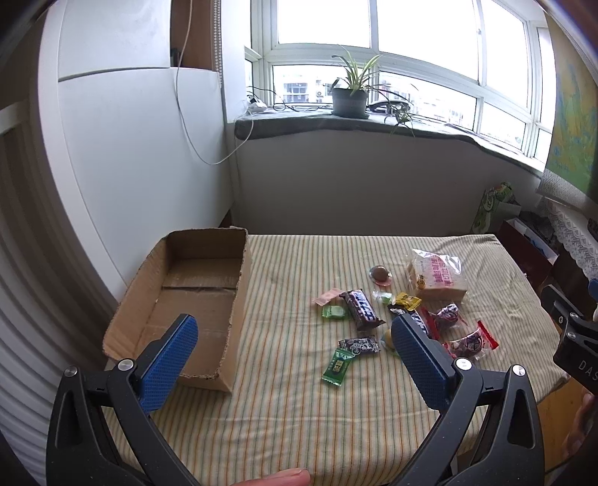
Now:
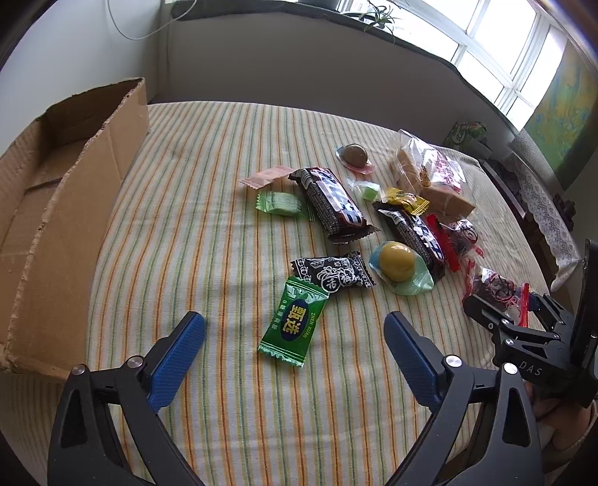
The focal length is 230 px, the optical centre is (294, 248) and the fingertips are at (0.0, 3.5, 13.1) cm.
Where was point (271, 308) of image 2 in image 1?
[328, 361]
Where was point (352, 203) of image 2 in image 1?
[371, 309]
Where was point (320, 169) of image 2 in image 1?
[355, 290]
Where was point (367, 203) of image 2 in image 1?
[384, 305]
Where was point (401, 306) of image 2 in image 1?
[396, 361]
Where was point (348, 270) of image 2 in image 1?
[366, 344]
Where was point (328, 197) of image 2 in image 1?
[358, 308]
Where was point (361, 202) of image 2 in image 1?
[381, 305]
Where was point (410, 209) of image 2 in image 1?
[408, 307]
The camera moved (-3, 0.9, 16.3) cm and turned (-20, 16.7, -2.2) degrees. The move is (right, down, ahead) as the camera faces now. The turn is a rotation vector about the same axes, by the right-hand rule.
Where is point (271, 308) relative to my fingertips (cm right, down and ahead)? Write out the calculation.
In image 1: (328, 361)
Lens distortion: too large to triangulate
Depth by eye: about 12.3 cm
Right of the camera = (x - centre x) * depth / focal length = (271 - 294) * 12.3 / 230 = -1.2 cm
Down from the camera = (y - centre y) * depth / focal length = (308 - 248) * 12.3 / 230 = 3.2 cm
Offset = (right, down, depth) - fingertips = (-1.2, 3.2, 12.3) - (0.0, 3.5, 13.1) = (-1.2, -0.3, -0.8) cm
Would closing now pinch that exact spot? yes
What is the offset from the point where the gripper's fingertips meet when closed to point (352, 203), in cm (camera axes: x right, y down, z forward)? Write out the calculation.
In image 1: (371, 309)
Lens distortion: too large to triangulate
Depth by eye: about 16.2 cm
Right of the camera: about 4.2 cm
Down from the camera: about -3.3 cm
Offset = (right, down, depth) - fingertips = (4.2, -3.3, 16.2) - (0.0, 3.5, 13.1) = (4.2, -6.8, 3.1) cm
Would closing now pinch that exact spot? no
